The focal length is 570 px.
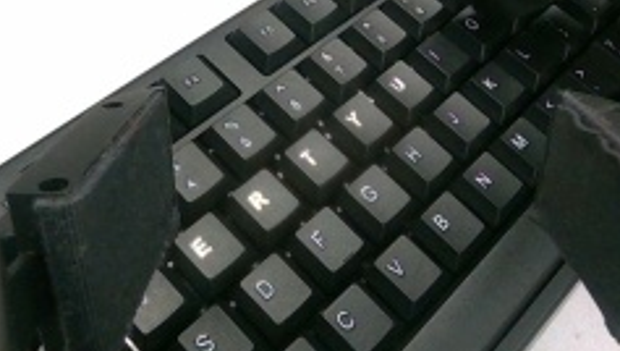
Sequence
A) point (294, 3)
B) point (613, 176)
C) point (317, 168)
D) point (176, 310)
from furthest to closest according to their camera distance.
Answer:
point (294, 3) > point (317, 168) > point (176, 310) > point (613, 176)

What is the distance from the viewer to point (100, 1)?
199 millimetres

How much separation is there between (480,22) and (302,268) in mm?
102

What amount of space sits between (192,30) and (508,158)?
11.3 cm

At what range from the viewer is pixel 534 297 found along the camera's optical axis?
0.493 ft

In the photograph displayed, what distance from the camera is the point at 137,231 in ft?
0.311

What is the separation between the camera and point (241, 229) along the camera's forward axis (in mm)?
148

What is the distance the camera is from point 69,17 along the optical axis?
19.4cm

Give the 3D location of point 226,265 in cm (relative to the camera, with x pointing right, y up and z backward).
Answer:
(-2.0, -2.2, -13.9)

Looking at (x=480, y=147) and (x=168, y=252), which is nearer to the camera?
(x=168, y=252)

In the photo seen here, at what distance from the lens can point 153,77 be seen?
0.541ft

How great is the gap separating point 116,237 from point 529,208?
11.6 centimetres

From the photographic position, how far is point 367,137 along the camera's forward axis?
0.159 metres

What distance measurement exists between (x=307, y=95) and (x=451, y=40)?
54 mm

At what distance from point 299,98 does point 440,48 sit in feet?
0.163

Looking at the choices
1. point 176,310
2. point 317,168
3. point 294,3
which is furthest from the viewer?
point 294,3

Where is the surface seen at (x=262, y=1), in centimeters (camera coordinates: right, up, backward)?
(-1.5, 5.6, -18.3)

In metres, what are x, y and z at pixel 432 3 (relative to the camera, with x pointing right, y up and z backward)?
(0.041, 0.056, -0.186)

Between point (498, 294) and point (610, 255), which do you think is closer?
point (610, 255)

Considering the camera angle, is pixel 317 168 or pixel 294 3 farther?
pixel 294 3

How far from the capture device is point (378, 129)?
161mm

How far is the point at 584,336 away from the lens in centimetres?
16.0

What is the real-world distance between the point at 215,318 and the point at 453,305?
5.9 cm
